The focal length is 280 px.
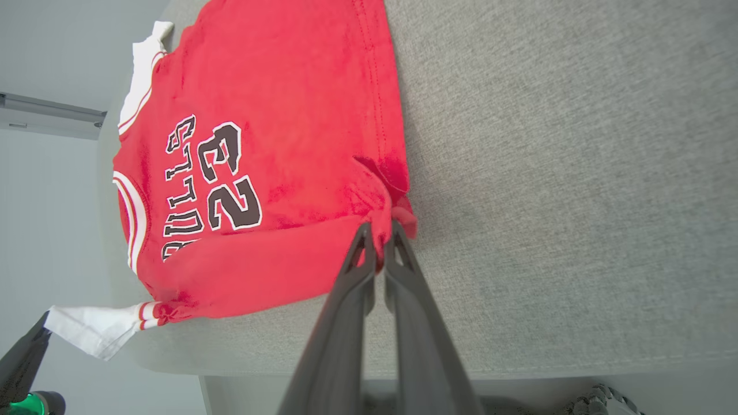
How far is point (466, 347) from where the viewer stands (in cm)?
16.4

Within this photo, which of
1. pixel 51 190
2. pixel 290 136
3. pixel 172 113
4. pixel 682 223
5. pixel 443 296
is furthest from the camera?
pixel 51 190

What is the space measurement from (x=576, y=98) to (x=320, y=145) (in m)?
0.133

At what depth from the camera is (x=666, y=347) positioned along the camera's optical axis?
0.396 feet

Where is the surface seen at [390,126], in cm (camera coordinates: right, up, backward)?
(1.2, 4.4, -15.7)

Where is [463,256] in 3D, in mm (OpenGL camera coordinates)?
(51, -27, -153)

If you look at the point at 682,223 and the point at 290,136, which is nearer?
the point at 682,223

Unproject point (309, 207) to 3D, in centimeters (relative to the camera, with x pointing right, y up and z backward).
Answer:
(-3.8, -0.1, -18.5)

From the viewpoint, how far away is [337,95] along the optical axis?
0.561ft

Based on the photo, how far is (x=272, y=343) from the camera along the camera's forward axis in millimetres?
252

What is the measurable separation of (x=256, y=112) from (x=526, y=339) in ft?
0.731

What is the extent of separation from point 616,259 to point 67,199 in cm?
116.6

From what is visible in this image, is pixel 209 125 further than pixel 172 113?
No

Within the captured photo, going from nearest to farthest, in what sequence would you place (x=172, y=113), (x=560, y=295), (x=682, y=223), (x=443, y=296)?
(x=682, y=223) < (x=560, y=295) < (x=443, y=296) < (x=172, y=113)

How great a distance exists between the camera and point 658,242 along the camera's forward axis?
115 millimetres

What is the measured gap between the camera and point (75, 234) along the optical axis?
769mm

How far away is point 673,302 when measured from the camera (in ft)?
0.381

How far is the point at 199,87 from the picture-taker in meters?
0.249

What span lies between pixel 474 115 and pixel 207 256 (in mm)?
228

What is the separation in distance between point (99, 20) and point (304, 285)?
988 mm

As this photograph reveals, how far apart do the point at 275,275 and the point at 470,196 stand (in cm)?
14.2

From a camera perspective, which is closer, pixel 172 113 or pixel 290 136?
pixel 290 136

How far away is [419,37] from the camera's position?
154mm
